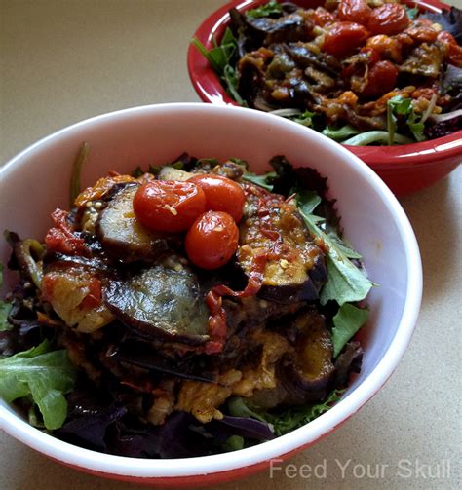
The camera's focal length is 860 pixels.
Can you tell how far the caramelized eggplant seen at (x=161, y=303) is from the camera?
29.9 cm.
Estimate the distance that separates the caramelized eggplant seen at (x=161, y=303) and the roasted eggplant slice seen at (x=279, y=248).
5.2 cm.
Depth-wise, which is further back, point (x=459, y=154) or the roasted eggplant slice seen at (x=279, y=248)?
Point (x=459, y=154).
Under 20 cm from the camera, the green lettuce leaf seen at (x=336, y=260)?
No.
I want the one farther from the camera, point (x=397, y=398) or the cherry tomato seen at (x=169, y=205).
Point (x=397, y=398).
